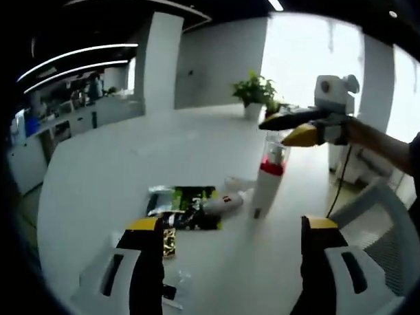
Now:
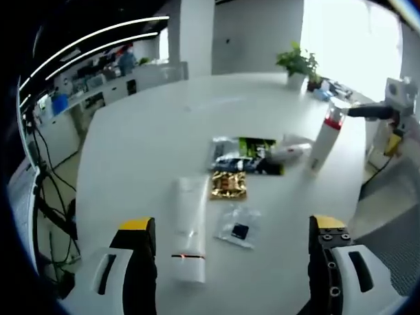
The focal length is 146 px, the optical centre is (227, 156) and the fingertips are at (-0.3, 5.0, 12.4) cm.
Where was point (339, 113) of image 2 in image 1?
[281, 152]
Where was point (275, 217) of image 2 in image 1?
[208, 279]
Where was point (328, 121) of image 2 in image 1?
[266, 165]
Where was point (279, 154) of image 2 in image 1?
[213, 206]
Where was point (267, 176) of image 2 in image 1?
[200, 231]
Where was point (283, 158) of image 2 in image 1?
[219, 210]
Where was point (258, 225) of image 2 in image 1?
[188, 288]
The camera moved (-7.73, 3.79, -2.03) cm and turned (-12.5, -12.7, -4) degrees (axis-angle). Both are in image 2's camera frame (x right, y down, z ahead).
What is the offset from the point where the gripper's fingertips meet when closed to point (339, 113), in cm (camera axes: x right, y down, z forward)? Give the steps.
Same point in image 1: (281, 152)
Lens distortion: too large to triangulate
Depth by eye ≈ 18.8 cm
Right of the camera ≈ 19.4 cm
Down from the camera ≈ -7.5 cm
Offset = (right, down, depth) - fingertips = (19.4, -7.5, 18.8) - (-0.3, 5.0, 12.4) = (19.7, -12.5, 6.4) cm
Between the fingers? no
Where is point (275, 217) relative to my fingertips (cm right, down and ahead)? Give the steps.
Same point in image 1: (208, 279)
Lens distortion: too large to triangulate
Depth by eye ≈ 21.0 cm
Right of the camera ≈ 7.8 cm
Down from the camera ≈ 9.8 cm
Offset = (right, down, depth) - fingertips = (7.8, 9.8, 21.0) - (-0.3, 5.0, 12.4) = (8.1, 4.8, 8.6) cm
Between the fingers? no
